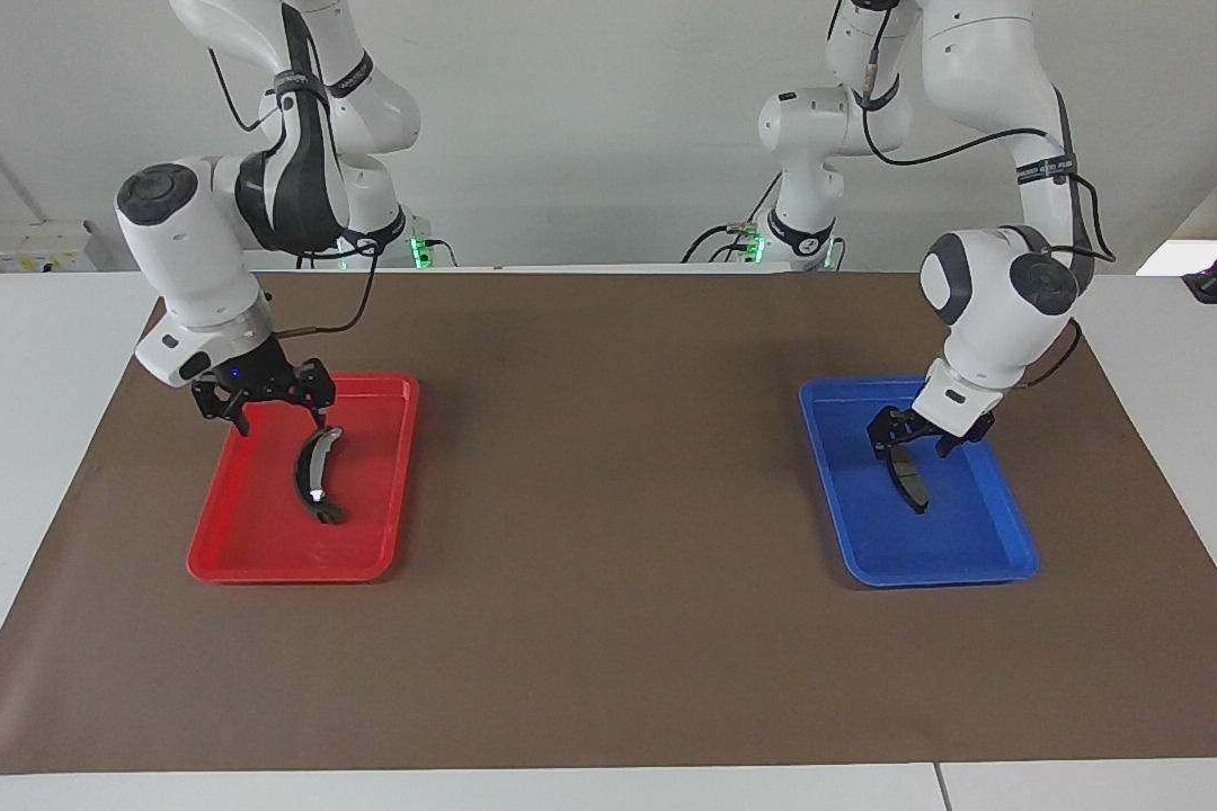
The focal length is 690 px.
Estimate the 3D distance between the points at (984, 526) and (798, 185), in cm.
64.1
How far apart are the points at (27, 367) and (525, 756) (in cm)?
98.8
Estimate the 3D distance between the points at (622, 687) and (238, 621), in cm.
49.1
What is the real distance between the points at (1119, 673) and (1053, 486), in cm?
26.5
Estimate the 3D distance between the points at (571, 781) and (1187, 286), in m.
1.376
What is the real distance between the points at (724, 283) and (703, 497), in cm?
44.0
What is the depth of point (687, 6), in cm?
148.0
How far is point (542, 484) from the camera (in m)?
0.993
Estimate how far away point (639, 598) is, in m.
0.902
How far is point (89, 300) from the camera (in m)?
1.180
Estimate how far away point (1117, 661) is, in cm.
86.6
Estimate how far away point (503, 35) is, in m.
1.506
